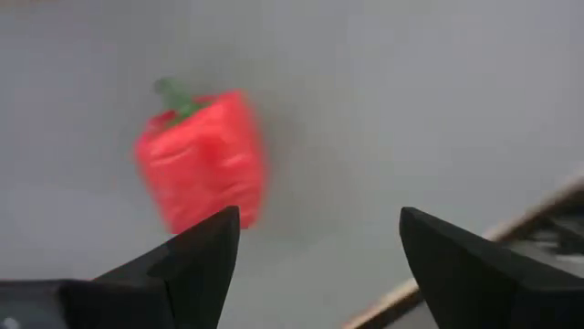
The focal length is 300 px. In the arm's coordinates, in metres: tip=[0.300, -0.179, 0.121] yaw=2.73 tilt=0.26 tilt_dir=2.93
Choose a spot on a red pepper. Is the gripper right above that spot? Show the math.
Red pepper: pixel (203, 160)
Going straight down, the gripper lands at: (271, 151)
Gap right in the image ≈ -0.044 m
Gap up in the image ≈ 0.013 m (measured in the arm's xy plane; from this camera angle, the point appears below the landing spot)
Image right, in the arm's axes = (cos(yaw), sin(yaw)) = (cos(2.73), sin(2.73)) = (-0.916, 0.400)
Image up, in the arm's axes = (-sin(yaw), cos(yaw)) = (-0.400, -0.916)
Move = gap right * image right + gap up * image up = -0.044 * (-0.916, 0.400) + 0.013 * (-0.400, -0.916) = (0.035, -0.030) m
Target = tip + move = (0.300, -0.179) + (0.035, -0.030) = (0.335, -0.209) m
Length of the move = sqrt(0.035^2 + (-0.030)^2) = 0.046 m
Lined up (within 0.02 m)? 0.046 >= 0.02, so no
